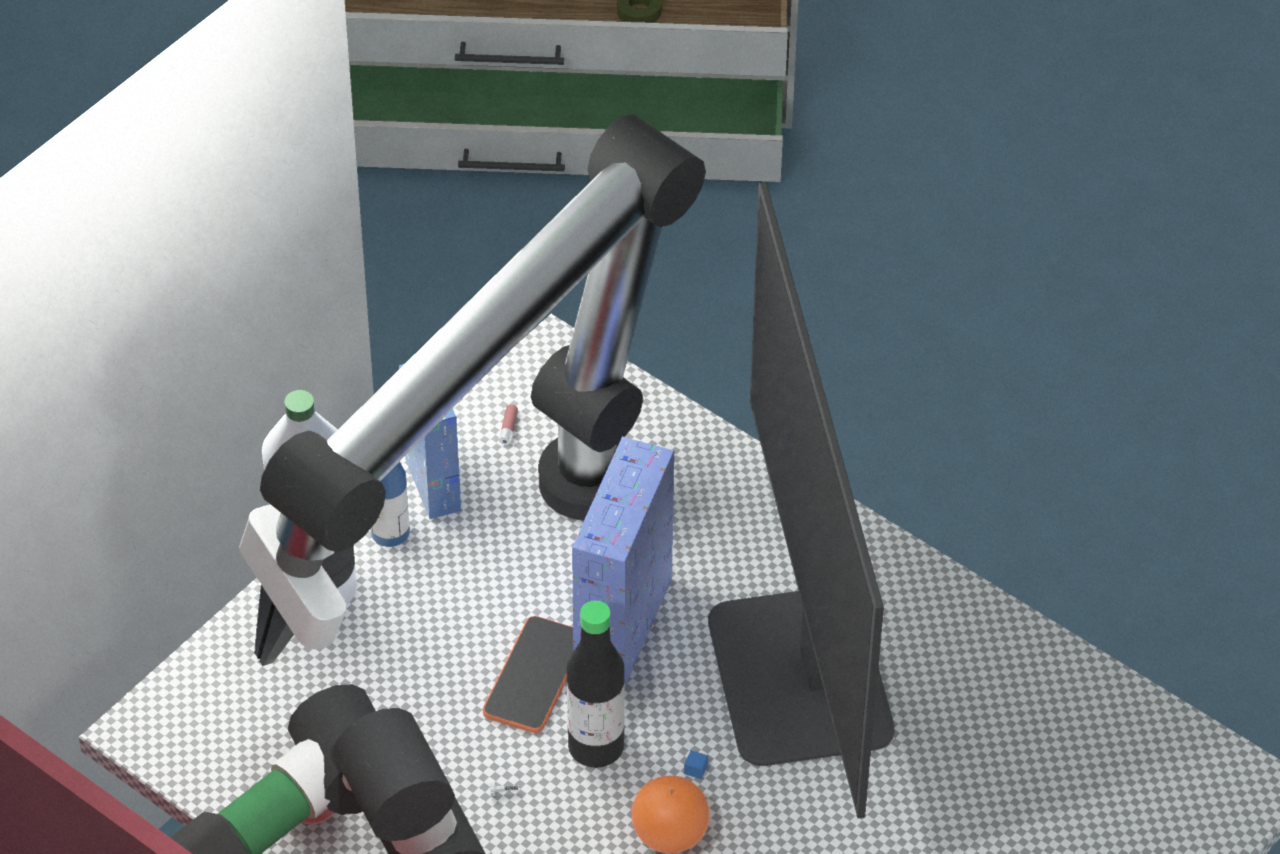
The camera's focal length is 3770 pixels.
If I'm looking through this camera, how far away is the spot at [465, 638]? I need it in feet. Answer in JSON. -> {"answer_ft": 13.5}
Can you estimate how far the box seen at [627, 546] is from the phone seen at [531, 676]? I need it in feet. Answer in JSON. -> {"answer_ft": 0.8}
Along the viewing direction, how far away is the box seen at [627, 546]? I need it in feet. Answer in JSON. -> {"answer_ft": 12.8}
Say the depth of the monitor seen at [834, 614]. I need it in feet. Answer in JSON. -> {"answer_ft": 12.4}
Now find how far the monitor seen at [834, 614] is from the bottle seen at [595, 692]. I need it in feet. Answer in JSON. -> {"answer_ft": 0.9}
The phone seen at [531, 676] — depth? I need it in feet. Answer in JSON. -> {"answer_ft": 13.3}
